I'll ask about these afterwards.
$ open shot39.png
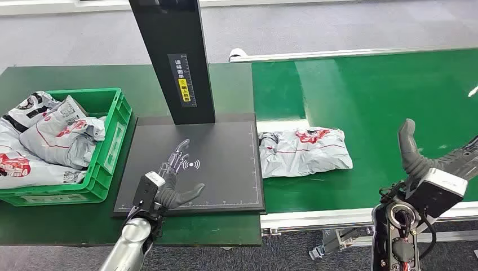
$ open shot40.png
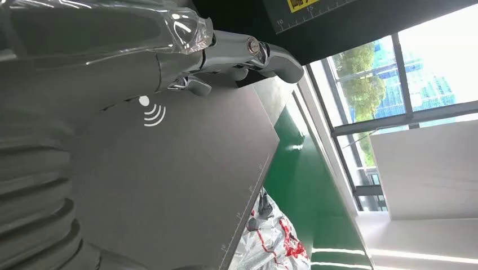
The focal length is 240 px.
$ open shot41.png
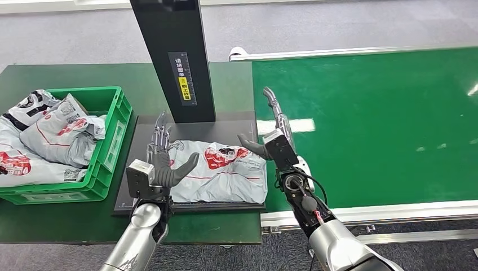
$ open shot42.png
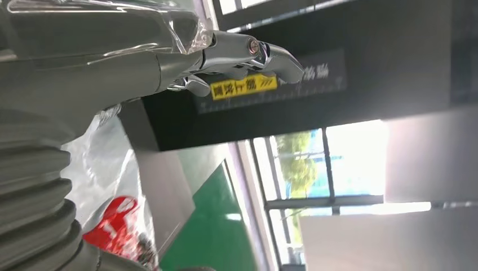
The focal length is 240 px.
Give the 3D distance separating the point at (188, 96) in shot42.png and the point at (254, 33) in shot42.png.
about 11.2 centimeters
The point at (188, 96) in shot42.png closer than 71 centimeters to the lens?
yes
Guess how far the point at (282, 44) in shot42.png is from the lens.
about 25.5 centimeters
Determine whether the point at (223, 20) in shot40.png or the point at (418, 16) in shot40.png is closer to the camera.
the point at (418, 16) in shot40.png
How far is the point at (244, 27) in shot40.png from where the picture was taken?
about 28.5 centimeters
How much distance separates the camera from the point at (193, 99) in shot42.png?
about 30.5 centimeters
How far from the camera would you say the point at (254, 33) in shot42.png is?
about 25.8 centimeters
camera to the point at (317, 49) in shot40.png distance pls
about 26.7 centimeters
